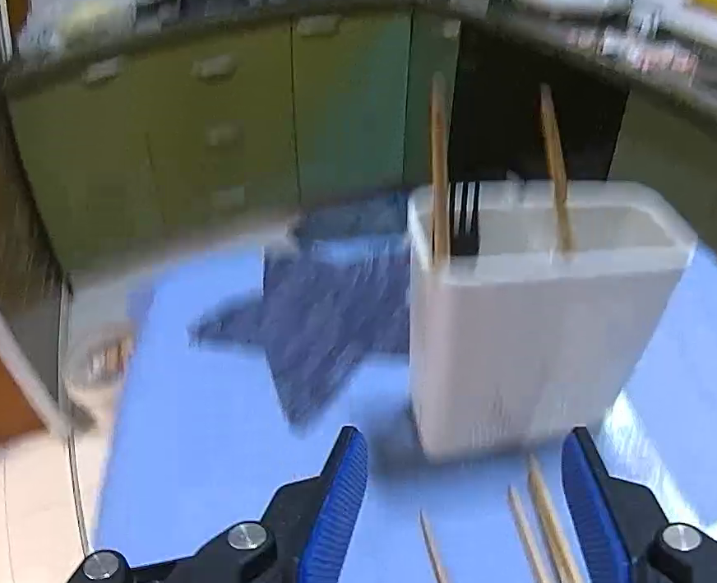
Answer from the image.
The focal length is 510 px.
Of pixel (712, 179) and pixel (664, 531), which lies nearer to the camera? Reply in plain English. Answer: Going with pixel (664, 531).
So how far away from us is pixel (224, 566) in this picture? Reply in plain English. Answer: I'd say 7.2 cm.
Where along the depth axis is pixel (137, 464), counting from the camera? Reply in plain English. Answer: Around 31.8 cm.
Tell me the distance from the camera to pixel (80, 130). Reply in plain English. Answer: About 126.0 cm from the camera.
For this image, determine the depth of pixel (315, 394). Reply in plain English. Answer: The depth is 35.8 cm.
Please compute the straight-line distance between pixel (712, 179) and pixel (664, 531). Reply in plain English. Answer: ~87.0 cm
What depth does the camera see pixel (165, 422) at? Reply in plain English. Answer: Approximately 34.5 cm.
